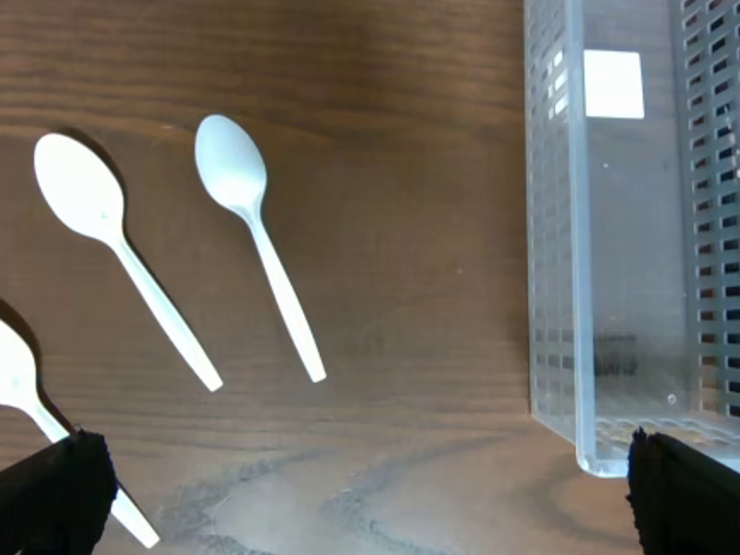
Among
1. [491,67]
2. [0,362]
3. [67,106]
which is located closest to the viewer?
[0,362]

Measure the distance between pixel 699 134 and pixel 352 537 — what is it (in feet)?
1.044

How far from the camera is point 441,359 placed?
0.329 m

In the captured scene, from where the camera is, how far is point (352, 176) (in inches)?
13.12

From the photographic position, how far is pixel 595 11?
0.360 metres

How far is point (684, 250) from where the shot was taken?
1.152 ft

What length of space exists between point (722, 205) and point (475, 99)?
0.157m

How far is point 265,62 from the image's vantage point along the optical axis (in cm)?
33.4

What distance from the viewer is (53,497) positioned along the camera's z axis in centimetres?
7.9

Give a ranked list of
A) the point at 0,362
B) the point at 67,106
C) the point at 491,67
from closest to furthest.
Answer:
the point at 0,362
the point at 67,106
the point at 491,67

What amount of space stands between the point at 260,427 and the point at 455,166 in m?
0.193

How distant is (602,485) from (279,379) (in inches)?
7.96

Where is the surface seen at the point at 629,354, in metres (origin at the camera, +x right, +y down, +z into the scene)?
(0.159, 0.047, 0.341)

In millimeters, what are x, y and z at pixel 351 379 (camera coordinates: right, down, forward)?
(-11, 59, 322)

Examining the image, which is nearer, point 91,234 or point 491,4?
point 91,234

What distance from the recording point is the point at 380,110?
0.339 metres

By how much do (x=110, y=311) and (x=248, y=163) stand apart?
115 mm

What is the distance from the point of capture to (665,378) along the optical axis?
34.2 cm

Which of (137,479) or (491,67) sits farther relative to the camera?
(491,67)

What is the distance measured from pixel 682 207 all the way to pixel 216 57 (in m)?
0.306

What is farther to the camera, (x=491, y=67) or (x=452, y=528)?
(x=491, y=67)

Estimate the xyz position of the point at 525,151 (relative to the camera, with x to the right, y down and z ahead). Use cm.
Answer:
(9.7, -7.9, 34.6)

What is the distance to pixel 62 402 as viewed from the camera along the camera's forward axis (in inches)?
11.95
